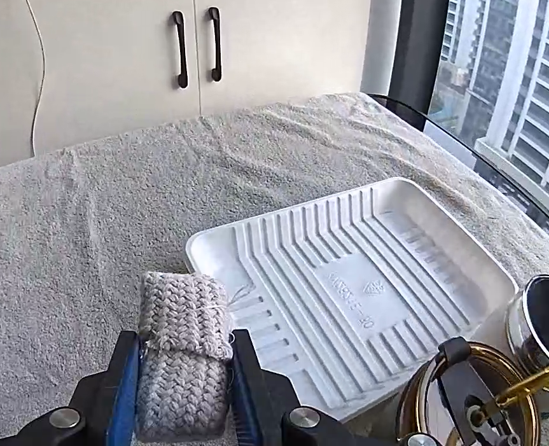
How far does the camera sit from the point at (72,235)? 36.0 cm
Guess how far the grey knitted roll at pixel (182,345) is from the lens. 10.3 cm
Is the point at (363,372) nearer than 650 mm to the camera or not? yes
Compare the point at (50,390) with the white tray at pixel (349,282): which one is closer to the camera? the point at (50,390)
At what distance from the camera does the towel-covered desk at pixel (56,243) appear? 34.9 cm
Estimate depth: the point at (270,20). 62.3 cm
